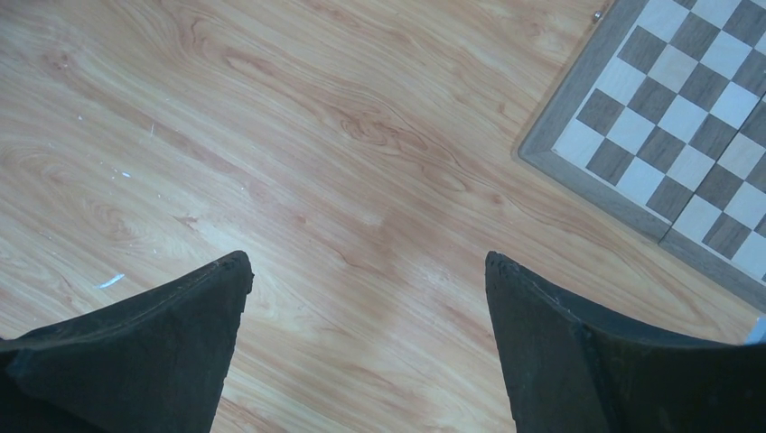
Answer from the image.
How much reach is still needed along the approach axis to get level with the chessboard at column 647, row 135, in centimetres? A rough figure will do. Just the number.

18

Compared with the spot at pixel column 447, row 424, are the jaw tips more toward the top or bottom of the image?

top

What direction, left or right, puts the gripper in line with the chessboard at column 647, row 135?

right

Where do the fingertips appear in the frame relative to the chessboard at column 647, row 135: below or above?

below

